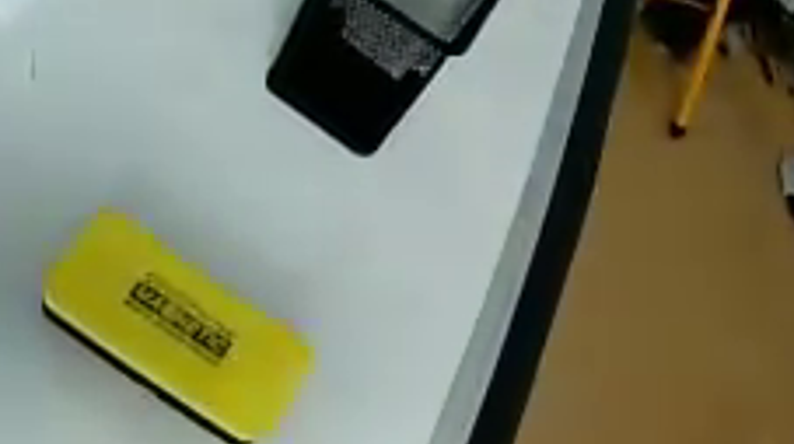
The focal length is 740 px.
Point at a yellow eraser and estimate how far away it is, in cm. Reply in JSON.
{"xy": [225, 361], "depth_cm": 28.1}
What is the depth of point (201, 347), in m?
0.280
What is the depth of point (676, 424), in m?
1.331
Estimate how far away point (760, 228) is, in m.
1.734
